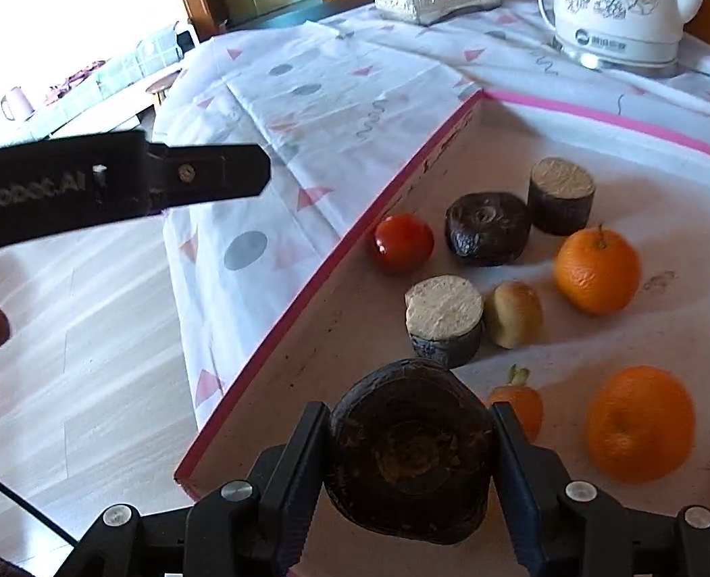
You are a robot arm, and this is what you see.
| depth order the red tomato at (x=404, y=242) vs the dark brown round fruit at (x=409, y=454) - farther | the red tomato |
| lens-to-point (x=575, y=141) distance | 24.1 cm |
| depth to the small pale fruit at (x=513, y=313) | 15.1 cm |
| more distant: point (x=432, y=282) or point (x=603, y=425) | point (x=432, y=282) |
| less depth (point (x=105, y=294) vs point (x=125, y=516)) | point (x=125, y=516) |
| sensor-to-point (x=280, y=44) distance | 55.5 cm |
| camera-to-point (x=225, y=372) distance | 21.8 cm |
